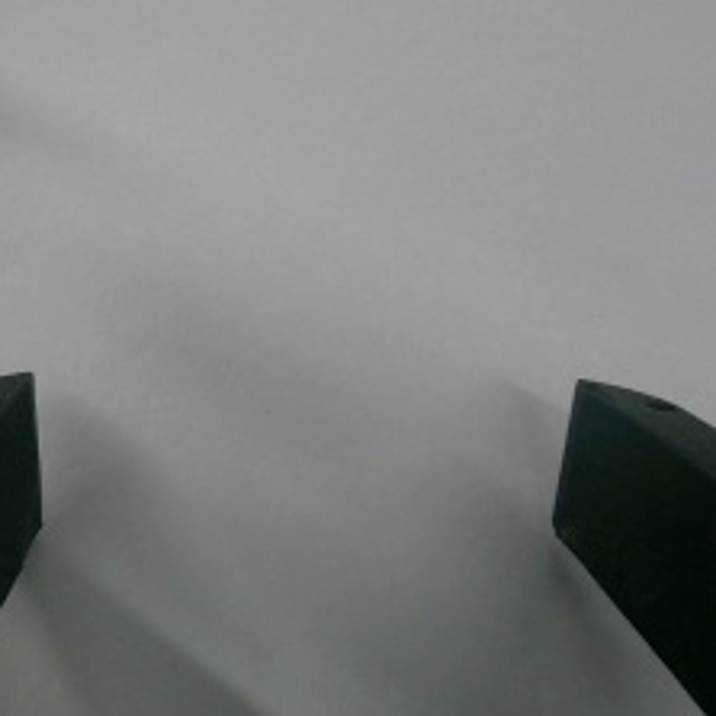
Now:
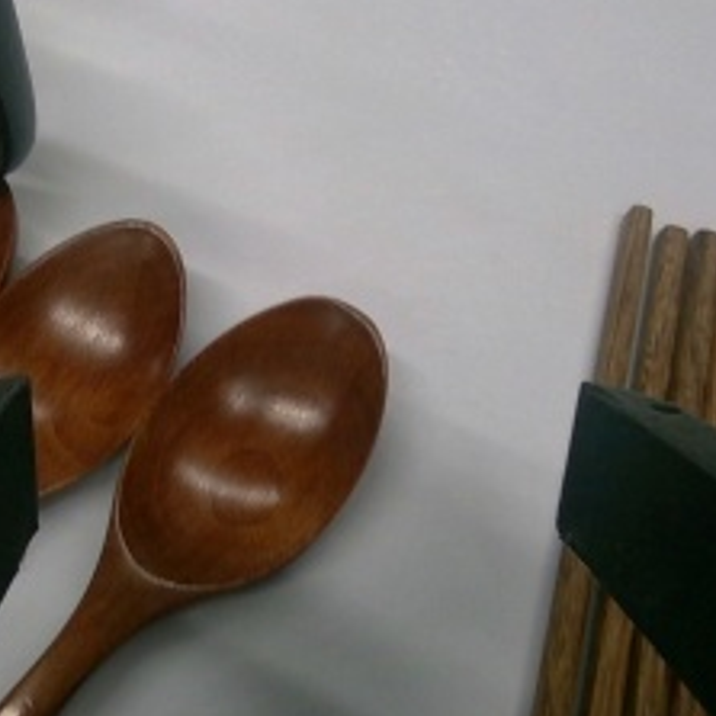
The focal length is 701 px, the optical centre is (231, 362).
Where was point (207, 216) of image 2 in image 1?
out of view
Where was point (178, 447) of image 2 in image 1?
out of view
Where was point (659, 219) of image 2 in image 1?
out of view
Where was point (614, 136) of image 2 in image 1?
out of view
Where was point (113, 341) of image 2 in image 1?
out of view
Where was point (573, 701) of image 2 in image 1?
out of view
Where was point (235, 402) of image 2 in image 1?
out of view
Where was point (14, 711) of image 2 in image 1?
out of view
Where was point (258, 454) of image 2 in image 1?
out of view
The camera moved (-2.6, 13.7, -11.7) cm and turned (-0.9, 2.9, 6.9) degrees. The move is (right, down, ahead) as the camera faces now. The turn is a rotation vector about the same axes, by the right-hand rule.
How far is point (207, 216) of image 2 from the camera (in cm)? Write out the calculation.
In image 1: out of view, so can't triangulate
Depth by eye: about 18.0 cm
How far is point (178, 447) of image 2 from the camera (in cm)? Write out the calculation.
In image 1: out of view, so can't triangulate
Depth by eye: about 13.7 cm
